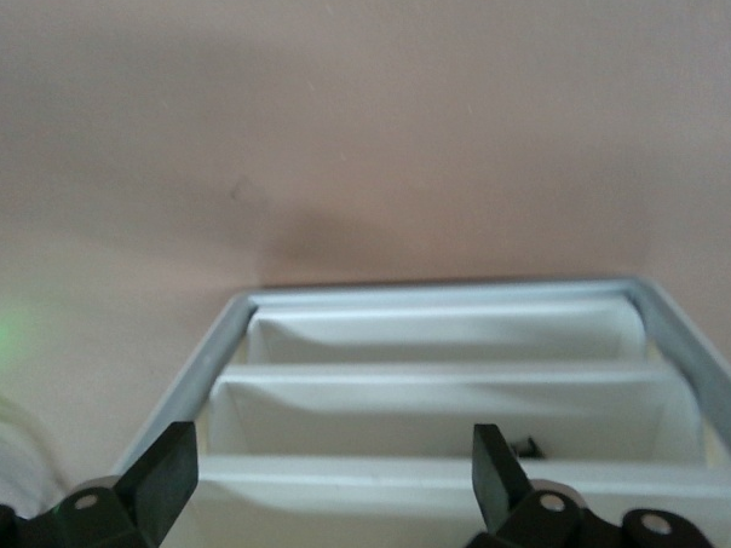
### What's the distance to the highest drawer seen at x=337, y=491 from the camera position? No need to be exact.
approximately 20 cm

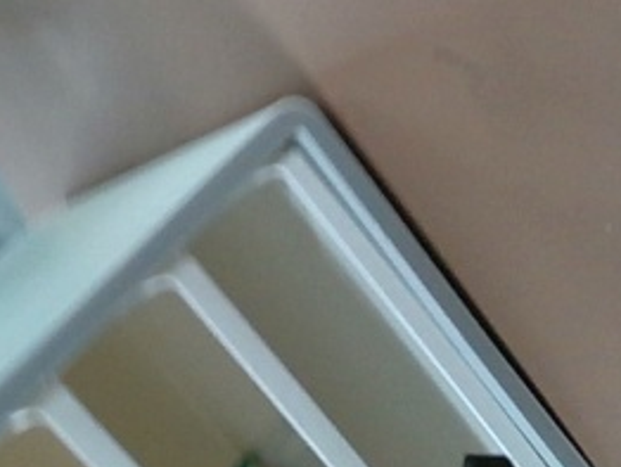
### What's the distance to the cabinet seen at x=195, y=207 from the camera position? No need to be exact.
approximately 34 cm

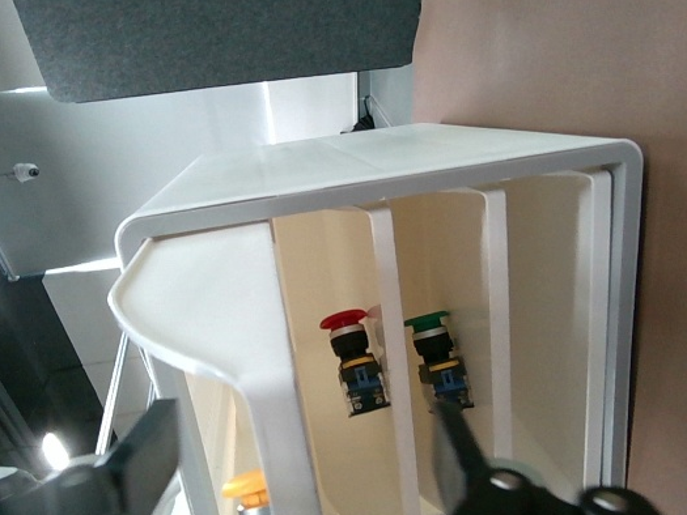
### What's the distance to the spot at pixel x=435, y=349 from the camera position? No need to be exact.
approximately 40 cm

